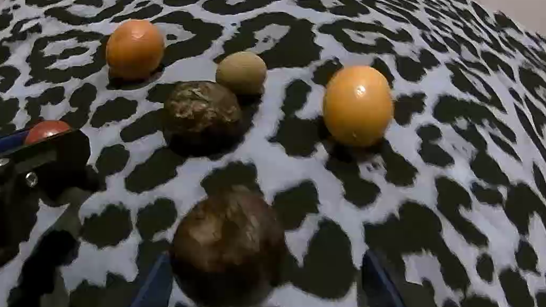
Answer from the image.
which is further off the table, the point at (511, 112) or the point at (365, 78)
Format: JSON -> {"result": "point at (365, 78)"}
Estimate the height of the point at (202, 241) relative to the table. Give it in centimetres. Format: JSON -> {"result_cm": 2.2}
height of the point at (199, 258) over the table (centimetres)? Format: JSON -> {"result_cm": 2.0}
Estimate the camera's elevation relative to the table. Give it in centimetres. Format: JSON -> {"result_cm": 12.3}
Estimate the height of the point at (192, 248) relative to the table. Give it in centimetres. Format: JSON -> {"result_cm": 2.0}
